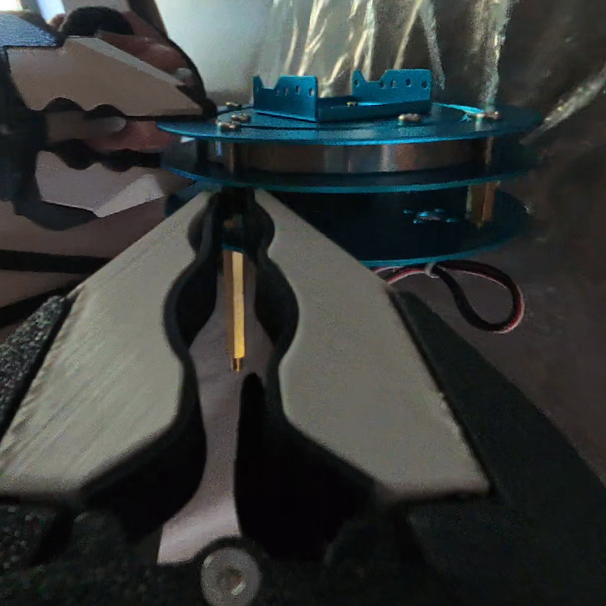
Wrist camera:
Tell me whether the assembly at 349,156 is closer to the camera than the spot at pixel 64,47. Return a boolean.

True

What's the camera's distance to the brass standoff at 236,311?

159mm.

How far off is the plastic bag at 524,61 from whoever took this picture?

183mm.

Need depth of the blue bracket at 304,100 from the camera.

146mm.

Depth of the spot at pixel 397,602 from the viewer?

55mm.

In this picture, how far from the camera is the spot at pixel 31,601?

50mm.

